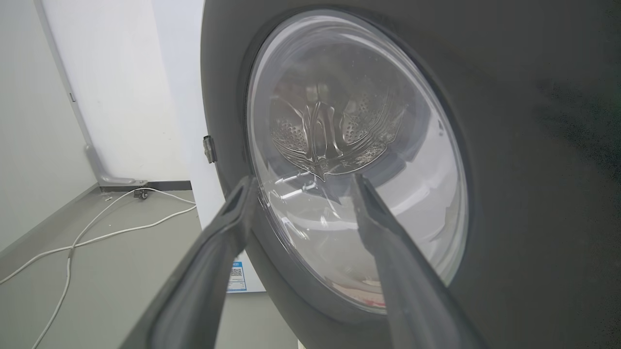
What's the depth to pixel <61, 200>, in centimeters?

Around 88.6 cm.

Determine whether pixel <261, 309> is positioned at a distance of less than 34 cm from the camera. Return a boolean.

False

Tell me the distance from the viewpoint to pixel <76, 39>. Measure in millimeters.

Maybe 833 mm.

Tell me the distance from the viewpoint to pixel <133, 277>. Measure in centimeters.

I'd say 70.7 cm.

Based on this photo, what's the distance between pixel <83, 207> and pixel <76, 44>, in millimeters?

Best guess: 657 mm.

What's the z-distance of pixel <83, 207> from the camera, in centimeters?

It's 100.1 cm away.

